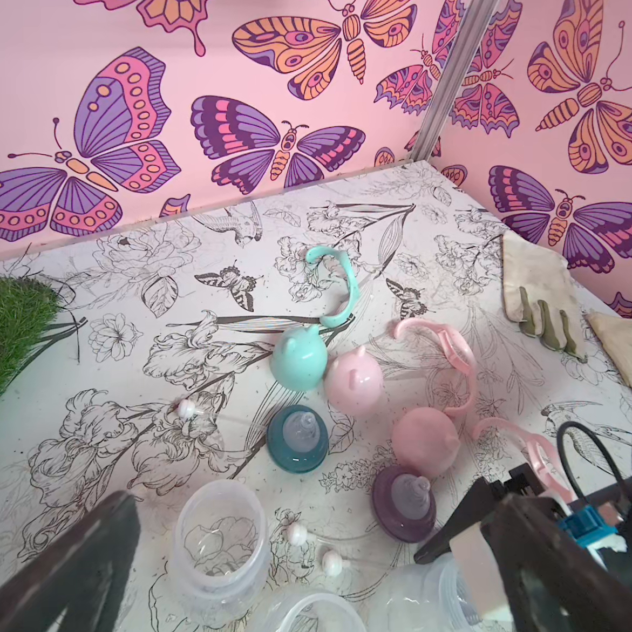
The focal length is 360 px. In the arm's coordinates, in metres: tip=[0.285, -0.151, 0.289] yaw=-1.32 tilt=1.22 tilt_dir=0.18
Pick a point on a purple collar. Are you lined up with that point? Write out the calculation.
Purple collar: pixel (405, 504)
Where the gripper would land if lowered vertically: (253, 618)
Error right in the image ≈ 0.134 m
Error up in the image ≈ 0.080 m
Image right, in the arm's axes = (cos(yaw), sin(yaw)) = (cos(-1.32), sin(-1.32)) = (0.248, -0.969)
Image up, in the arm's axes = (-sin(yaw), cos(yaw)) = (0.969, 0.248)
Move = error right * image right + error up * image up = 0.134 * (0.248, -0.969) + 0.080 * (0.969, 0.248) = (0.111, -0.110) m
Target = tip + move = (0.285, -0.151) + (0.111, -0.110) = (0.396, -0.261) m
Length of the move = sqrt(0.111^2 + (-0.110)^2) = 0.156 m
Lined up (within 0.02 m)? 0.156 >= 0.02, so no
